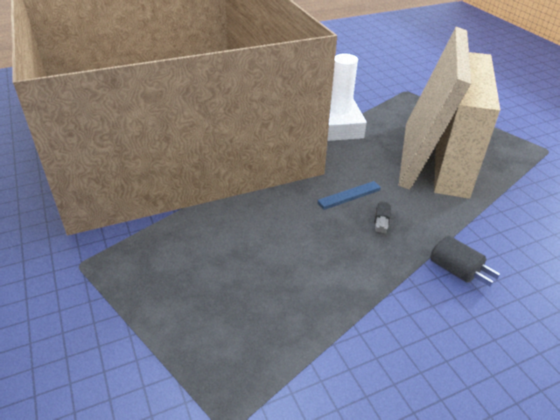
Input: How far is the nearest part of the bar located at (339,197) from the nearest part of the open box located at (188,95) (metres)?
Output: 0.042 m
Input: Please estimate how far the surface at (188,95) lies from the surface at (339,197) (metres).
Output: 0.194 m
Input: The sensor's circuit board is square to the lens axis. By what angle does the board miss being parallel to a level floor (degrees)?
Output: 50°
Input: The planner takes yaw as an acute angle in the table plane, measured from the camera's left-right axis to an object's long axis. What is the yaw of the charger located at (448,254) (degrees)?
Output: 46°
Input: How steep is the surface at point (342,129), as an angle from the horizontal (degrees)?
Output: 90°
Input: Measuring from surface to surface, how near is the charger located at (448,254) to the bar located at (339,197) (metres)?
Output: 0.103 m
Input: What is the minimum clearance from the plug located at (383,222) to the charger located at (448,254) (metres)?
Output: 0.049 m
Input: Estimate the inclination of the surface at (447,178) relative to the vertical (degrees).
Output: 0°
